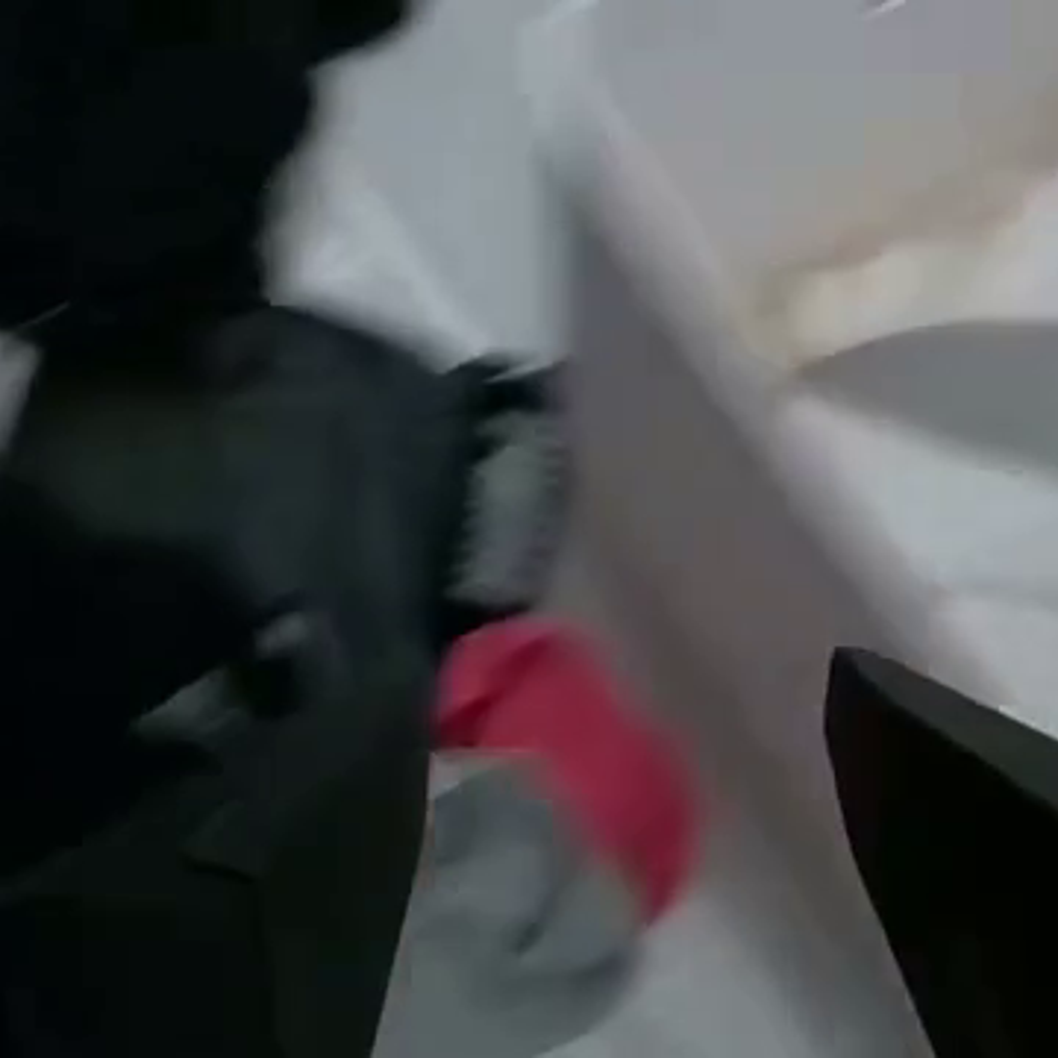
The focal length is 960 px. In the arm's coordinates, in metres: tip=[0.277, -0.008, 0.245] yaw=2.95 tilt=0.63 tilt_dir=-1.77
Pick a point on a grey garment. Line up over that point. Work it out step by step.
Grey garment: pixel (515, 965)
Spot straight below the gripper: (574, 754)
Gap right in the image ≈ -0.019 m
Gap up in the image ≈ -0.066 m
Image right, in the arm's axes = (cos(yaw), sin(yaw)) = (cos(2.95), sin(2.95)) = (-0.982, 0.190)
Image up, in the arm's axes = (-sin(yaw), cos(yaw)) = (-0.190, -0.982)
Move = gap right · image right + gap up · image up = -0.019 · (-0.982, 0.190) + (-0.066) · (-0.190, -0.982) = (0.031, 0.061) m
Target = tip + move = (0.277, -0.008) + (0.031, 0.061) = (0.308, 0.053) m
Distance to move = √(0.031² + 0.061²) = 0.068 m
Lined up before moving (within 0.02 m)? 0.068 ≥ 0.02, so no
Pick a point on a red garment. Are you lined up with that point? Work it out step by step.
Red garment: pixel (530, 695)
Spot straight below the gripper: (574, 754)
Gap right in the image ≈ -0.014 m
Gap up in the image ≈ 0.019 m
Image right, in the arm's axes = (cos(yaw), sin(yaw)) = (cos(2.95), sin(2.95)) = (-0.982, 0.190)
Image up, in the arm's axes = (-sin(yaw), cos(yaw)) = (-0.190, -0.982)
Move = gap right · image right + gap up · image up = -0.014 · (-0.982, 0.190) + 0.019 · (-0.190, -0.982) = (0.010, -0.021) m
Target = tip + move = (0.277, -0.008) + (0.010, -0.021) = (0.287, -0.029) m
Distance to move = √(0.010² + (-0.021)²) = 0.023 m
Lined up (within 0.02 m)? 0.023 ≥ 0.02, so no
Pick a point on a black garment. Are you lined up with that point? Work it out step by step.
Black garment: pixel (27, 148)
Spot straight below the gripper: (574, 754)
Gap right in the image ≈ -0.209 m
Gap up in the image ≈ 0.225 m
Image right, in the arm's axes = (cos(yaw), sin(yaw)) = (cos(2.95), sin(2.95)) = (-0.982, 0.190)
Image up, in the arm's axes = (-sin(yaw), cos(yaw)) = (-0.190, -0.982)
Move = gap right · image right + gap up · image up = -0.209 · (-0.982, 0.190) + 0.225 · (-0.190, -0.982) = (0.162, -0.261) m
Target = tip + move = (0.277, -0.008) + (0.162, -0.261) = (0.439, -0.269) m
Distance to move = √(0.162² + (-0.261)²) = 0.307 m
Lined up (within 0.02 m)? 0.307 ≥ 0.02, so no
